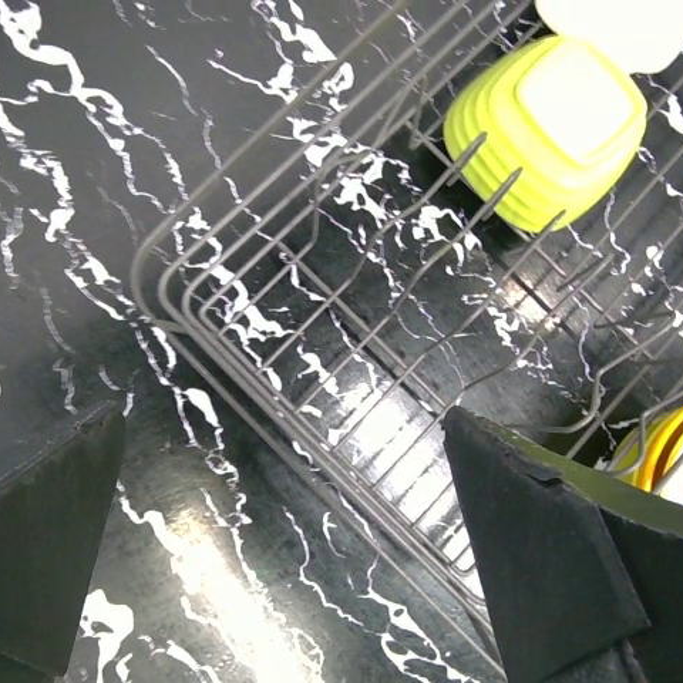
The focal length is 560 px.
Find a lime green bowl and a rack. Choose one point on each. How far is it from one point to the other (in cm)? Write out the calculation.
Lime green bowl: pixel (558, 113), depth ≈ 28.8 cm
Rack: pixel (350, 298), depth ≈ 33.9 cm
Gap across the image ≈ 13.9 cm
Depth gap = 33.9 − 28.8 = 5.1 cm
Straight-line distance = √(gap across the image² + depth gap²) = √(13.9² + 5.1²) = 14.8 cm
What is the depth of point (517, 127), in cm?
29.1
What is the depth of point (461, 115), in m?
0.312
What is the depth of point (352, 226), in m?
0.345
